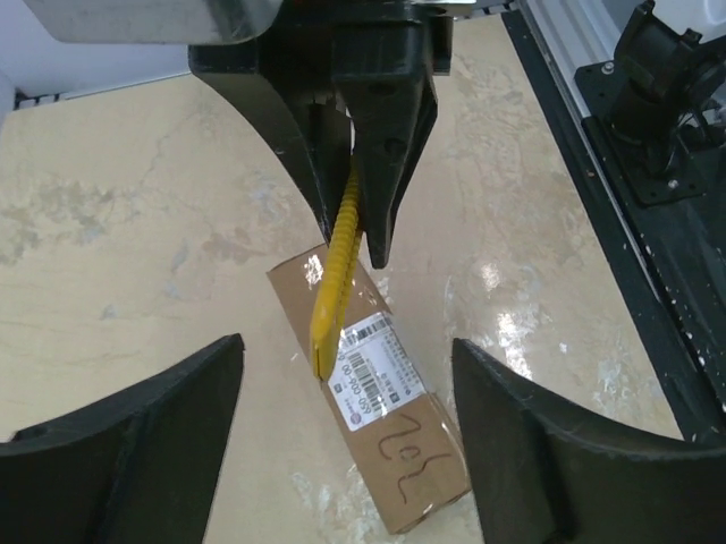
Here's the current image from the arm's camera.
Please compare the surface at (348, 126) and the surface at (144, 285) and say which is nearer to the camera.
surface at (348, 126)

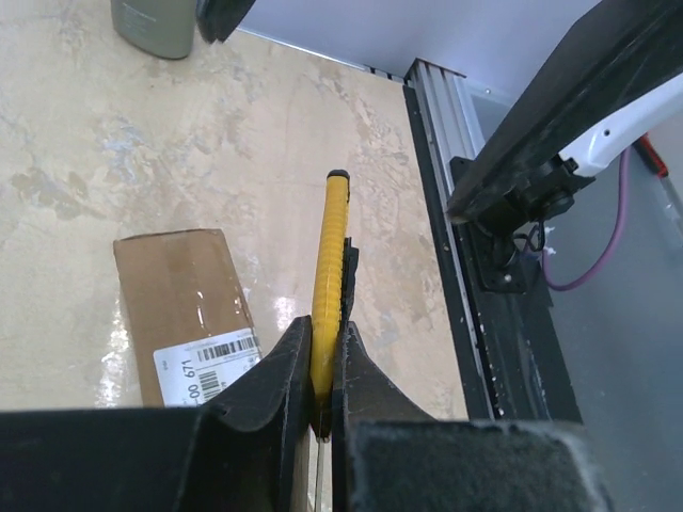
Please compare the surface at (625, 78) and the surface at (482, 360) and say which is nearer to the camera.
surface at (625, 78)

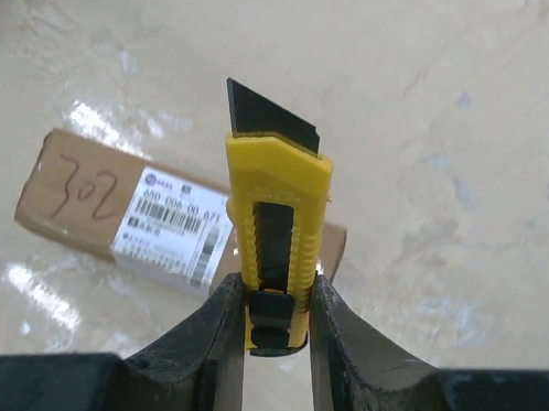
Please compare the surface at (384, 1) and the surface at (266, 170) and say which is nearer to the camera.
surface at (266, 170)

